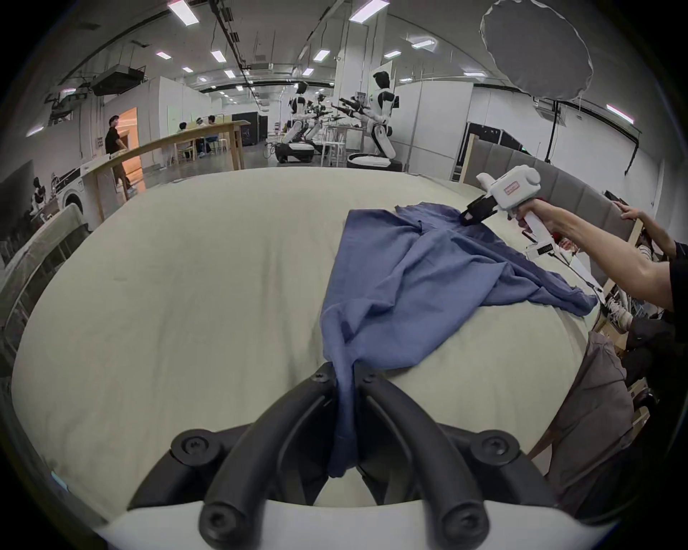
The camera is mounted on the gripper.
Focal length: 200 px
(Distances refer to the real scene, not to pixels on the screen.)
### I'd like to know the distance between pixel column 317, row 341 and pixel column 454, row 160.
roughly 122.0 inches

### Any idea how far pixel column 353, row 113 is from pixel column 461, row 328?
roughly 111.3 inches

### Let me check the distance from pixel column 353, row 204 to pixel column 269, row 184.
roughly 12.5 inches

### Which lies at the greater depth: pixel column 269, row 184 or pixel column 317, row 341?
pixel column 269, row 184

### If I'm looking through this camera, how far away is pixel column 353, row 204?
roughly 19.7 inches

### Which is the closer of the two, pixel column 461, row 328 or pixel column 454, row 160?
pixel column 461, row 328

